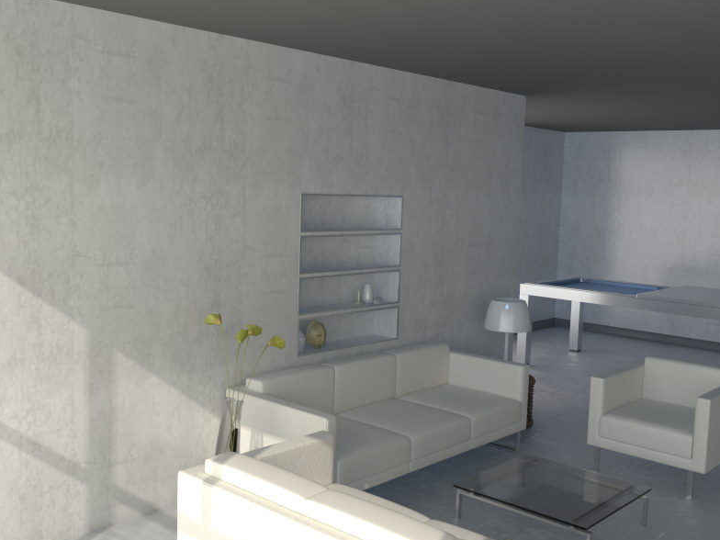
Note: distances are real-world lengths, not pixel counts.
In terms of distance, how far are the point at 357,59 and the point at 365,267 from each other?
134 centimetres

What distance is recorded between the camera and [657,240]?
9.50 metres

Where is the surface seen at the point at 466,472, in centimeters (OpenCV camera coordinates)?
(65, 125, 499)

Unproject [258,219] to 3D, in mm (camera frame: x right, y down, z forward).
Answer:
(-571, -288, 4628)

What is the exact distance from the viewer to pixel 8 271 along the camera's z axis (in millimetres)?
3638

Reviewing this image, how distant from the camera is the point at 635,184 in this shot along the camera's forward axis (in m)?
9.64

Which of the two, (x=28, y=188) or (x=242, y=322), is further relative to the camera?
(x=242, y=322)

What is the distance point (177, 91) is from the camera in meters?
4.17

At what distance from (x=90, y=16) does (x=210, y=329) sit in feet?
5.53

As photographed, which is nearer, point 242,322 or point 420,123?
point 242,322

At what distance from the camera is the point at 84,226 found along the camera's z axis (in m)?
3.88

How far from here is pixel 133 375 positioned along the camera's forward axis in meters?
4.14

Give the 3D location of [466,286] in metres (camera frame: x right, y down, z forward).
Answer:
(0.81, 0.12, 6.17)

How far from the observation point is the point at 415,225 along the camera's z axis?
18.6ft

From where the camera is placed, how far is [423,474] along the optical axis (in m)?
4.94

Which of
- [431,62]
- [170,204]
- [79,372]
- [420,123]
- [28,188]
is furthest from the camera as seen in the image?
[420,123]

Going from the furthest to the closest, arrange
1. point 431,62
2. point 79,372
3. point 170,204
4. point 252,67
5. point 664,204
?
point 664,204 > point 431,62 > point 252,67 > point 170,204 > point 79,372

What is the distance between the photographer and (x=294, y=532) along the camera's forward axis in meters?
2.78

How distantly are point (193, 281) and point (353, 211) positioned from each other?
58.6 inches

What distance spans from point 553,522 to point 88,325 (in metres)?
2.42

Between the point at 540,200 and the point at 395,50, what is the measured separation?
576 centimetres

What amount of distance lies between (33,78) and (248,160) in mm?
1239

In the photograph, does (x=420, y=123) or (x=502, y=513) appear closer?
(x=502, y=513)
